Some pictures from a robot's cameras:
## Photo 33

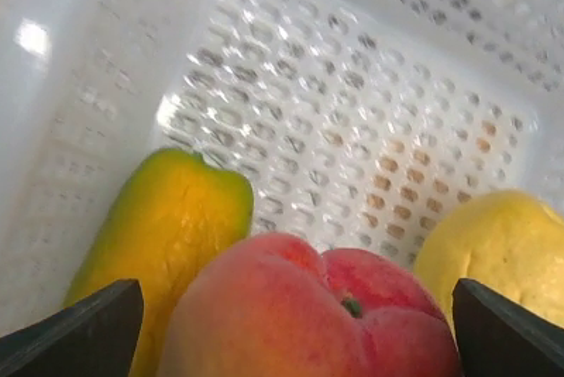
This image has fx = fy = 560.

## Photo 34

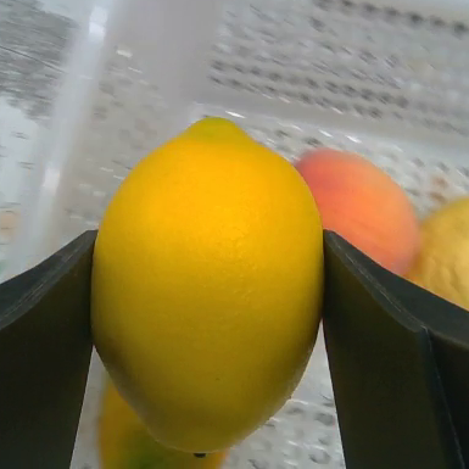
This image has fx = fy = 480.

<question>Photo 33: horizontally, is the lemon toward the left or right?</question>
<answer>Right.</answer>
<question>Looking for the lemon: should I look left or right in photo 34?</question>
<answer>Left.</answer>
